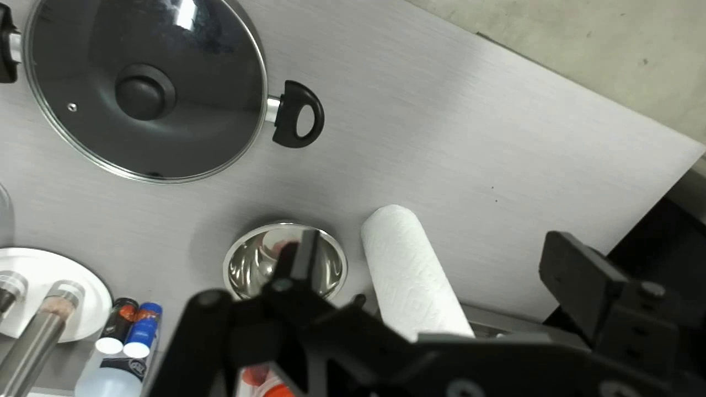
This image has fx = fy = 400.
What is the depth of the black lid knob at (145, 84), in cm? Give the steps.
Real size ≈ 6.0 cm
Edge pixels: (145, 64), (145, 121)
Size in pixels = 121 - 64 = 57 px
Distance from the camera = focal length · real size / size in pixels = 400 · 6.0 / 57 = 42.1 cm
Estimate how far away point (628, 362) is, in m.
0.083
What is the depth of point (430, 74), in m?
0.505
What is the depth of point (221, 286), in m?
0.689
